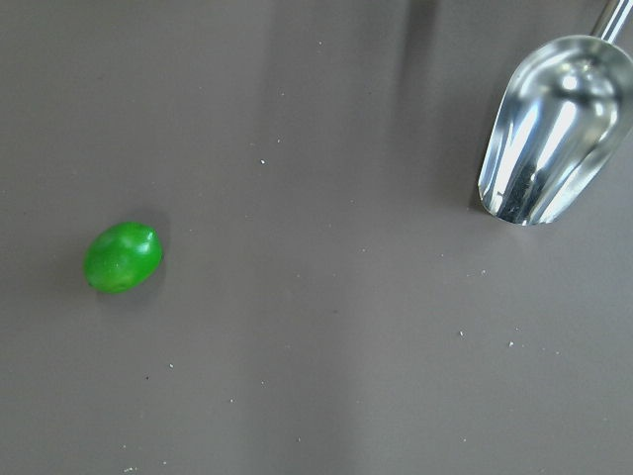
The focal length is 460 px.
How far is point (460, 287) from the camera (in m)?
0.385
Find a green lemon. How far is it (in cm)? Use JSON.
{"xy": [124, 254], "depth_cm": 37.4}
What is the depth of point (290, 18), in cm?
41.4
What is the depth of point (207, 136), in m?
0.416
